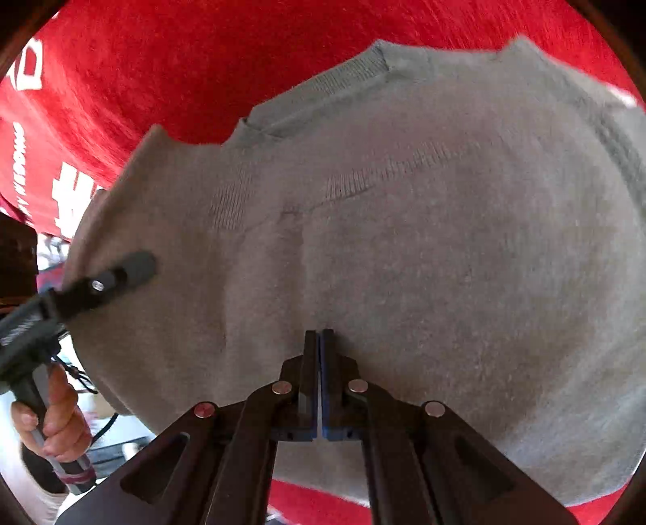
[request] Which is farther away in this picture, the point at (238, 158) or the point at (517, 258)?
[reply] The point at (238, 158).
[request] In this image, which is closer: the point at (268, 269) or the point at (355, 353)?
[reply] The point at (355, 353).
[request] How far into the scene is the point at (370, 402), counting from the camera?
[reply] 7.2cm.
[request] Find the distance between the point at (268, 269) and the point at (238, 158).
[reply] 10.9cm.
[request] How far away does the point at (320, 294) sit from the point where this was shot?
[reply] 13.1cm.
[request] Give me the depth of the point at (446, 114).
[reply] 11.3cm.
